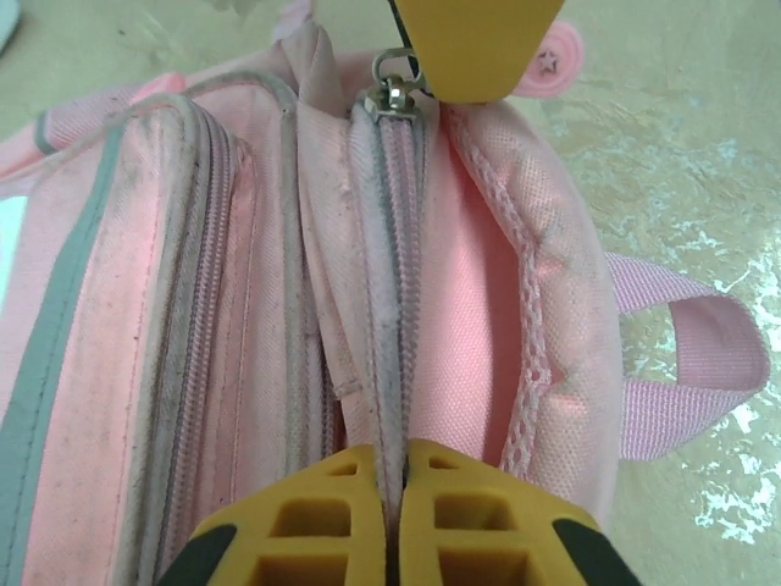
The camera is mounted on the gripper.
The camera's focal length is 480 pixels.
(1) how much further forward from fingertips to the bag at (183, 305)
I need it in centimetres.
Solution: 3.7 cm
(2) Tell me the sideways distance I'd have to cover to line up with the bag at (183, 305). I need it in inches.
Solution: 2.1 in left
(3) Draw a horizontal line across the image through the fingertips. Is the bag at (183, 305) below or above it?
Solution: above
